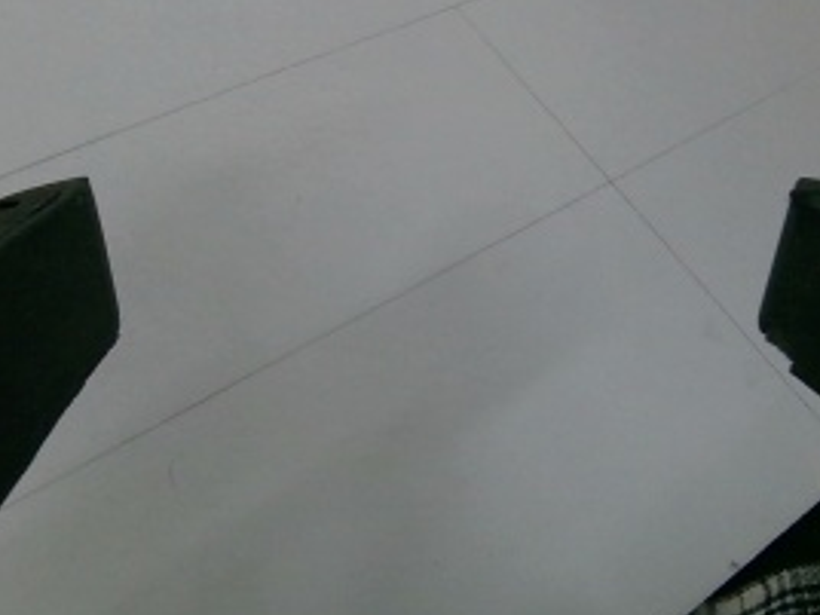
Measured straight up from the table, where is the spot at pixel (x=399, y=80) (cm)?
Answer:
0.0
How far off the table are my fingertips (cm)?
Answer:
8.2
